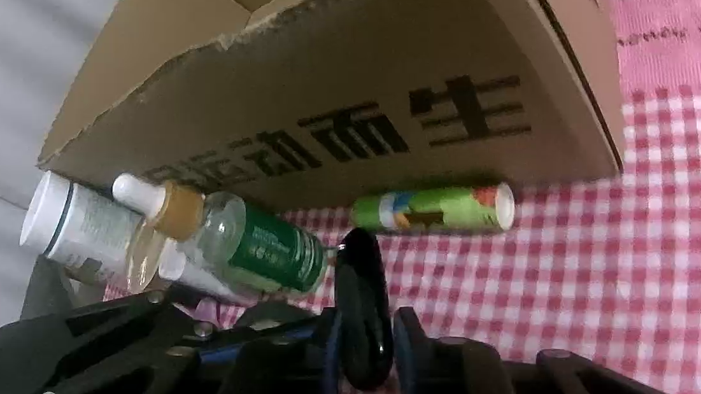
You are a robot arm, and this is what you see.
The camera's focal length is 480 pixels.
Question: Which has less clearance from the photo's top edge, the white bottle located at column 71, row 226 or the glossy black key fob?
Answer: the white bottle

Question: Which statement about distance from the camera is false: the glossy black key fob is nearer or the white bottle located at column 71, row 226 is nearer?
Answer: the white bottle is nearer

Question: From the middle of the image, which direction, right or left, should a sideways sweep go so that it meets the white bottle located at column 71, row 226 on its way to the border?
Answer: left

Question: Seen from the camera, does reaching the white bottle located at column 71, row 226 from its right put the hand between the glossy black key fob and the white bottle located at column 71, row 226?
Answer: yes

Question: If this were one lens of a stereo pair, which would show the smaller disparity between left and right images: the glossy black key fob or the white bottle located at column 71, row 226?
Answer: the white bottle

